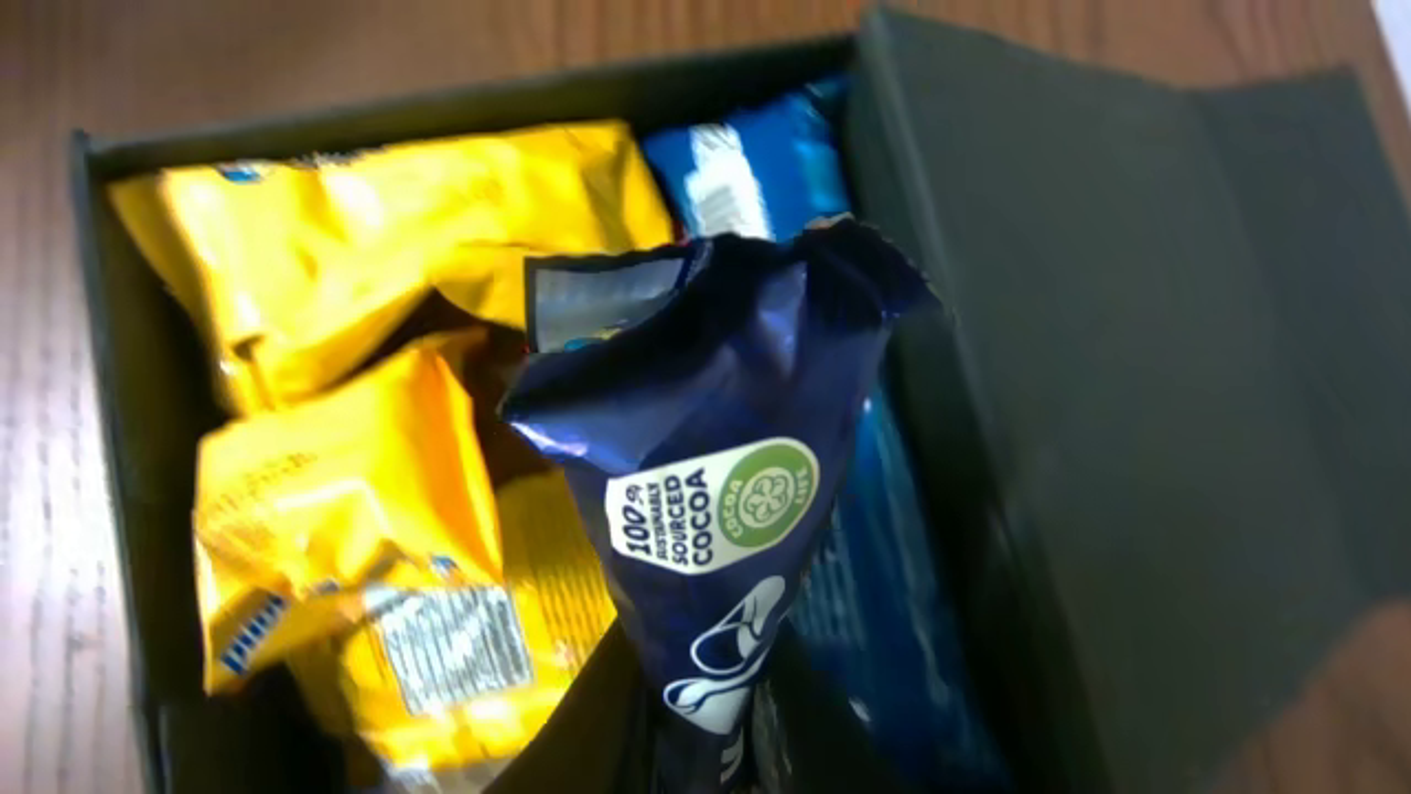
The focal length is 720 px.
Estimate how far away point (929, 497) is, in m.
0.176
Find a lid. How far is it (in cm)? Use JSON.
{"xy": [1154, 230], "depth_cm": 23.0}
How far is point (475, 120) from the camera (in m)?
0.170
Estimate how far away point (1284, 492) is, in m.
0.239
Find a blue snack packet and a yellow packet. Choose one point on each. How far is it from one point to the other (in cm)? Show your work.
Blue snack packet: at (693, 415), depth ≈ 5.4 cm
Yellow packet: at (300, 250), depth ≈ 15.9 cm
Difference across the image ≈ 9.5 cm
Depth difference = 15.9 - 5.4 = 10.5 cm
Total distance = sqrt(difference across the image^2 + depth difference^2) = sqrt(9.5^2 + 10.5^2) = 14.2 cm
